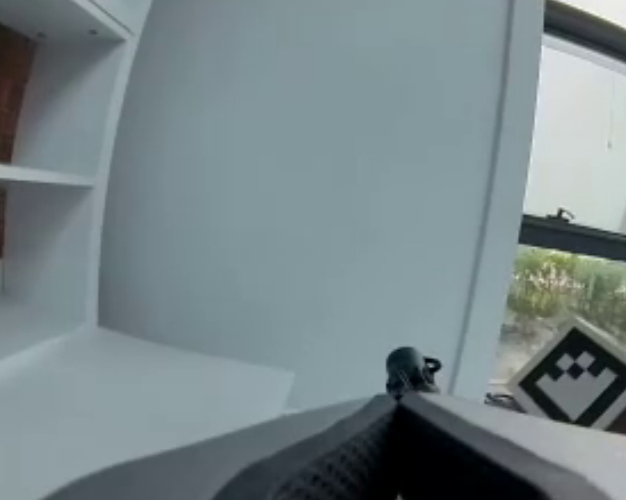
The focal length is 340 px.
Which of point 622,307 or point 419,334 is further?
point 622,307

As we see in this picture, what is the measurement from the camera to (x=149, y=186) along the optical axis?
89.8cm

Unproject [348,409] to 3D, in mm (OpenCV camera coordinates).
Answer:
(9, 48, 100)

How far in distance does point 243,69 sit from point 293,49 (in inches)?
5.50

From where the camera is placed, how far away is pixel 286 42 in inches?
32.31

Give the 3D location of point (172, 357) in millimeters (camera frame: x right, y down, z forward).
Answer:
(-237, 177, 567)

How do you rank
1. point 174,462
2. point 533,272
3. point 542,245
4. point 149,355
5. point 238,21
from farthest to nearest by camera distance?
point 533,272, point 542,245, point 238,21, point 149,355, point 174,462

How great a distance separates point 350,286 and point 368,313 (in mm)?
86

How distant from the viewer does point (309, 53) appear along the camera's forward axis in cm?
81.8

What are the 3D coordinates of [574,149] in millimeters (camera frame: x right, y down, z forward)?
(1061, -415, 1122)

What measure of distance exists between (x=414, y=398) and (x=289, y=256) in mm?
783

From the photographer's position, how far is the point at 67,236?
56.6 centimetres

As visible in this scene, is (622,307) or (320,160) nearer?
(320,160)

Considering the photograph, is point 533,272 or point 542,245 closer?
point 542,245

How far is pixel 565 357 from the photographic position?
0.171 m

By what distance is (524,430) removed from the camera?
0.075 meters

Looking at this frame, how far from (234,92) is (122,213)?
43.9 cm

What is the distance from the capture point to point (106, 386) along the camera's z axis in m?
0.445

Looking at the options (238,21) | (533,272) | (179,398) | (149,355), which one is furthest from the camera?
(533,272)

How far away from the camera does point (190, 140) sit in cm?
87.3

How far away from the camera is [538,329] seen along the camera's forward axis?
4.141 feet

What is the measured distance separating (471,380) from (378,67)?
880 mm

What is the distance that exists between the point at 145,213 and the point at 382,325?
690 millimetres
